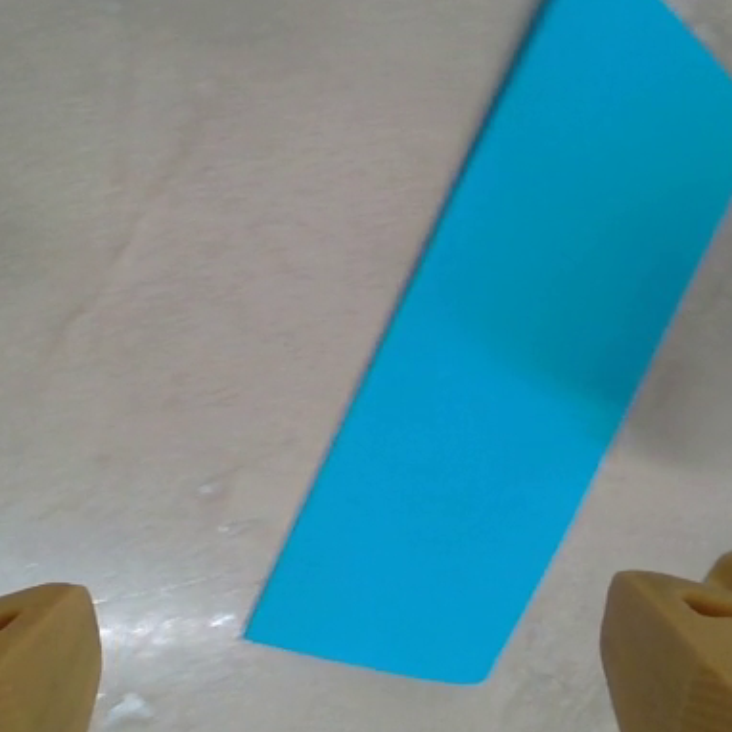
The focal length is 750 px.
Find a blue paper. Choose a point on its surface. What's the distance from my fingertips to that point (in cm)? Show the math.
Where the fingertips would meet: at (343, 609), depth: about 9.4 cm
Blue paper: at (619, 138), depth: about 21.9 cm
Ahead = object depth - fingertip depth = 21.9 - 9.4 = 12.5 cm
Right of the fingertips: about 8.2 cm
Down from the fingertips: about -9.2 cm
Straight-line distance = sqrt(ahead^2 + right^2 + down^2) = sqrt(12.5^2 + 8.2^2 + (-9.2)^2) = 17.6 cm
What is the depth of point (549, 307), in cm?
22.0
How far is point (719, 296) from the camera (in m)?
0.27
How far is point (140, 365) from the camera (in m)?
0.15
